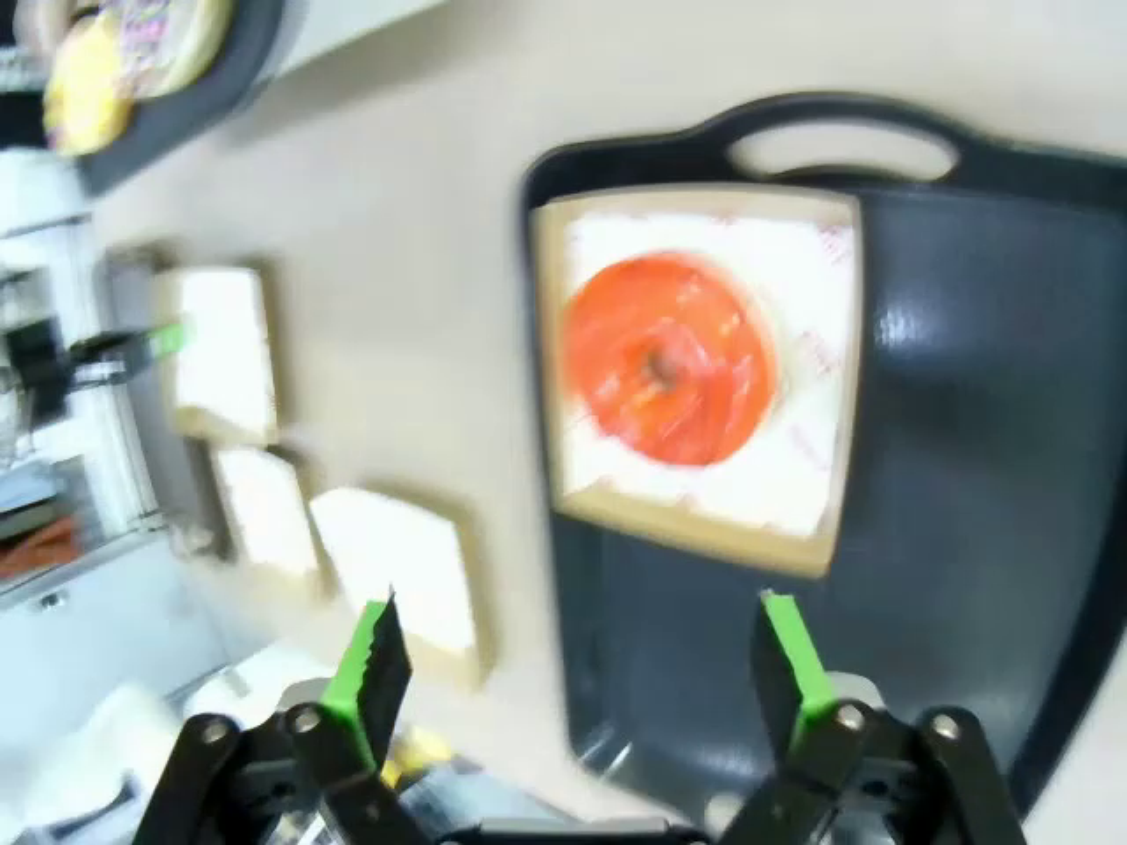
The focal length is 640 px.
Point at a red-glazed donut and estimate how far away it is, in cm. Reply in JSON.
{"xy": [671, 361], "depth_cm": 24.5}
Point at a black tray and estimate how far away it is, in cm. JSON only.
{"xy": [972, 594], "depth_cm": 23.7}
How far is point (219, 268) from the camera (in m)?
0.49
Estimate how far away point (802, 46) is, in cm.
20.4
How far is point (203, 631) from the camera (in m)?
3.81
